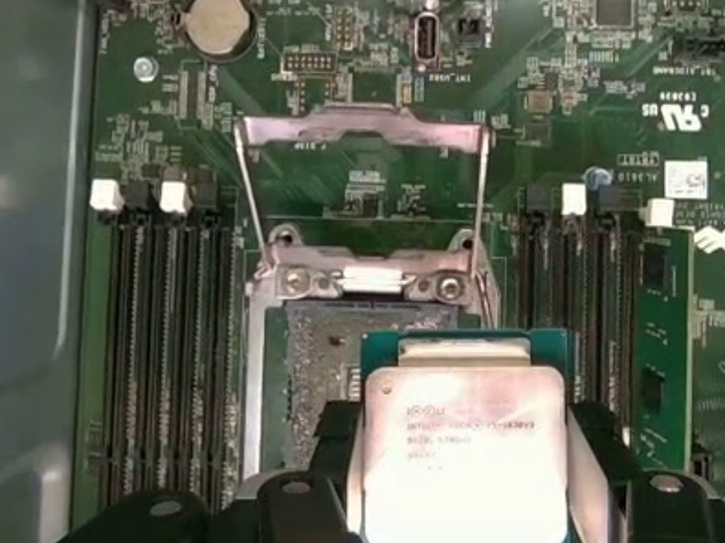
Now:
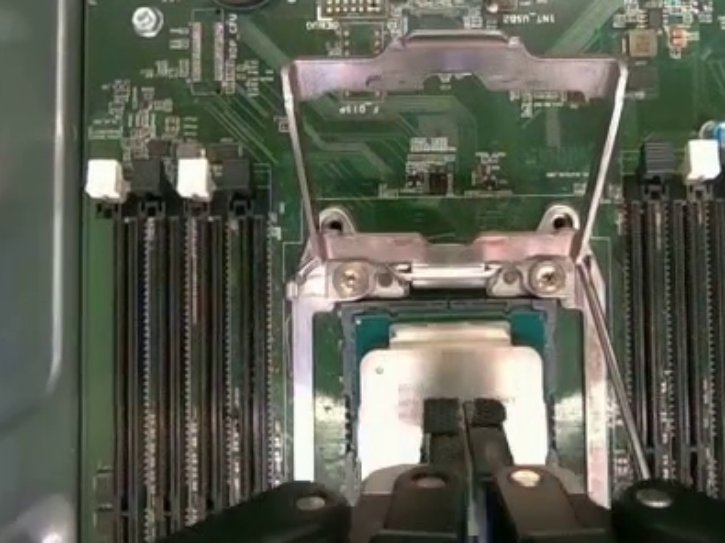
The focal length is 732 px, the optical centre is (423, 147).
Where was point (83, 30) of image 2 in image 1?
[94, 73]
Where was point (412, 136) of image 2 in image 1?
[351, 169]
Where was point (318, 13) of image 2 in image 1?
[281, 68]
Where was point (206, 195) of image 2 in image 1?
[183, 211]
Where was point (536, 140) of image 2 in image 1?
[451, 176]
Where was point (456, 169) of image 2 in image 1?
[385, 197]
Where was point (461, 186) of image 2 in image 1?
[389, 211]
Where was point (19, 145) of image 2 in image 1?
[40, 166]
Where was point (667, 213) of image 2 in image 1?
[551, 240]
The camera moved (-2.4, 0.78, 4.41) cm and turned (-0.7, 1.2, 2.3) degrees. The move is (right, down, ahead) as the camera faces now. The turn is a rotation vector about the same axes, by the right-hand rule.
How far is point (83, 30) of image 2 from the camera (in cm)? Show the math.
Same point in image 1: (94, 73)
Lens distortion: small
Corrected for the turn = (94, 73) rotated by (0.7, -1.2, -2.3) degrees = (72, 77)
Disparity in y = 77 − 30 = 47 px
Pixels from centre = 77 − 147 = -70 px
Depth = (focal length × move down − pixels from centre × move ahead) / disparity = (732 × 0.78 − (-70) × 4.41) / 47 = (570.96 − (-308.7)) / 47 = 879.66 / 47 = 18.7 cm
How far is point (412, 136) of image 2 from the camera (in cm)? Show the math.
Same point in image 1: (351, 169)
Lens distortion: small
Corrected for the turn = (351, 169) rotated by (0.7, -1.2, -2.3) degrees = (336, 163)
Disparity in x = 336 − 412 = -76 px
Pixels from centre = 336 − 423 = -87 px
Depth = (focal length × move right − pixels from centre × move ahead) / disparity = (732 × (-2.4) − (-87) × 4.41) / (-76) = (-1756.8 − (-383.67)) / (-76) = -1373.13 / (-76) = 18.1 cm
